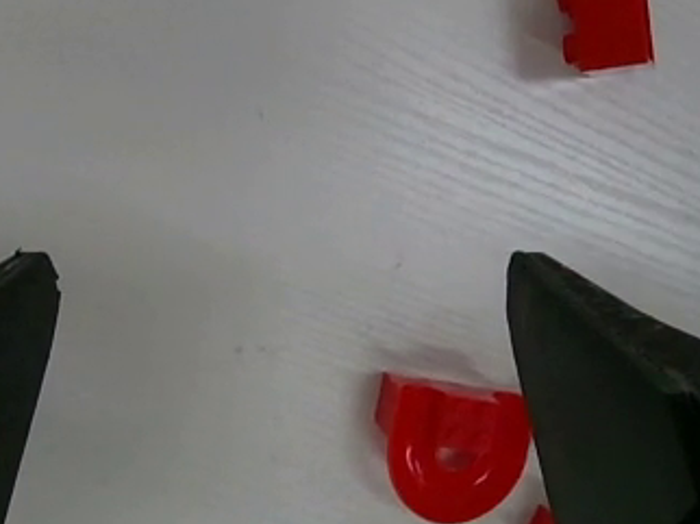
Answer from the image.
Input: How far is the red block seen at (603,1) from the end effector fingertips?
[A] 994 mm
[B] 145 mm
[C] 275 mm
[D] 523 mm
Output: [B] 145 mm
